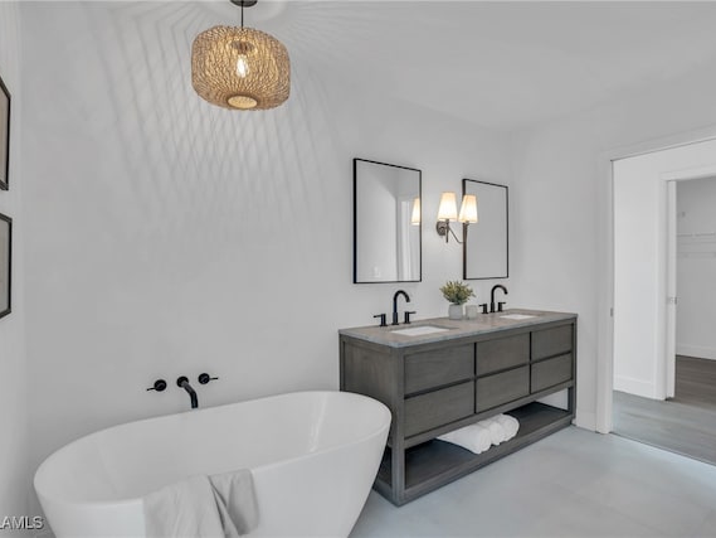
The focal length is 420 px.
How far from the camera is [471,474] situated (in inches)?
106

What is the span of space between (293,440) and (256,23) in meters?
2.25

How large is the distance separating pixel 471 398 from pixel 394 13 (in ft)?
7.50

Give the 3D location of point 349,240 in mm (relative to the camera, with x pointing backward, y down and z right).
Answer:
(-2895, -198, -60)

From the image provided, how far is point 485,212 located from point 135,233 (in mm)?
2794

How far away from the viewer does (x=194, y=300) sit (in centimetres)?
230

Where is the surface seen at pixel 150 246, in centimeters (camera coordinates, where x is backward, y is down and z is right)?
(-218, -12, -107)

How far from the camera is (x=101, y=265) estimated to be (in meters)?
2.06

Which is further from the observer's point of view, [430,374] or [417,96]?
[417,96]

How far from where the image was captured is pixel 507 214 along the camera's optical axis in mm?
3957

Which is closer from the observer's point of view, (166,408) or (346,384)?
(166,408)

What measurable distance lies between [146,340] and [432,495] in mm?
1812

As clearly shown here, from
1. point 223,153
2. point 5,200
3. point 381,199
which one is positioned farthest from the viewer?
point 381,199

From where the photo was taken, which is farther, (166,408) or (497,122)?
(497,122)

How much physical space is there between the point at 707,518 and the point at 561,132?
2825 millimetres

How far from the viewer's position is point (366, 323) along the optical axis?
2.99 meters

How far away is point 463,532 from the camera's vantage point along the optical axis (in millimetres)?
2116

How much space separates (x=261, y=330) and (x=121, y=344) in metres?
0.73

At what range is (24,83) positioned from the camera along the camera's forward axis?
1890 millimetres

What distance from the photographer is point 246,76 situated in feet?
5.30

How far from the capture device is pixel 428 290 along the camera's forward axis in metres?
3.36

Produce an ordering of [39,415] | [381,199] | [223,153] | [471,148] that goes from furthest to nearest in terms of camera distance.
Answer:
1. [471,148]
2. [381,199]
3. [223,153]
4. [39,415]

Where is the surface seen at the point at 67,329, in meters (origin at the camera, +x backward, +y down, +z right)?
(-1.99, 0.28, -1.36)
